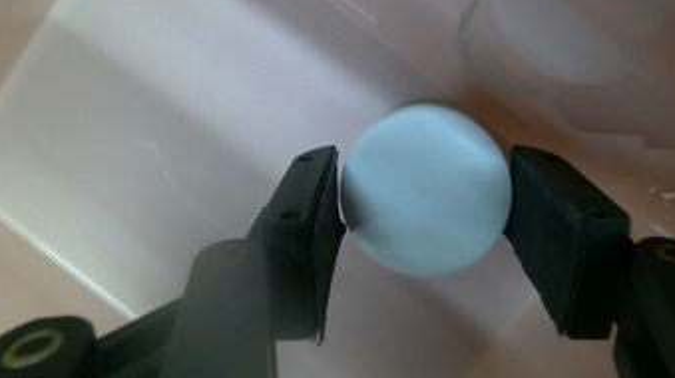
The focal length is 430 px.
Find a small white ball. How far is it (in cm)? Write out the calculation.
Position in the image: (425, 188)
Opposite edges: (366, 133), (484, 251)
Size in pixels = sqrt((484 - 366)^2 + (251 - 133)^2) = 167 px
Real size: about 3.5 cm
Depth = focal length * real size / size in pixels = 430 * 3.5 / 167 = 9.0 cm
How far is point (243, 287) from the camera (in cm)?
6.3
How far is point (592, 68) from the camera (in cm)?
14.8
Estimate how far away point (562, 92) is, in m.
0.150
